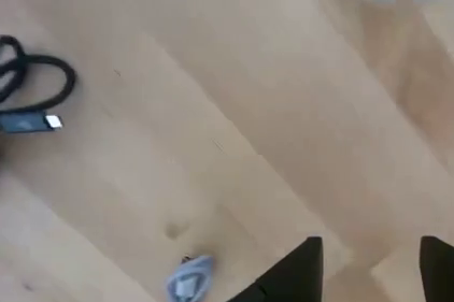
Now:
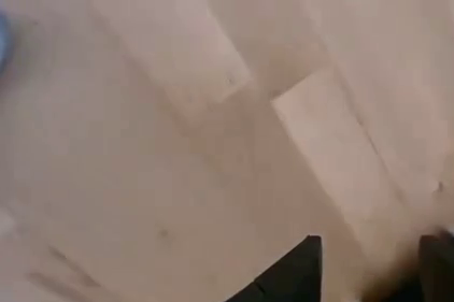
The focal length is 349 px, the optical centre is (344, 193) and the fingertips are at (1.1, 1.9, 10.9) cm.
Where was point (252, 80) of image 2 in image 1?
[354, 257]
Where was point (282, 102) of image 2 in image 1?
[378, 268]
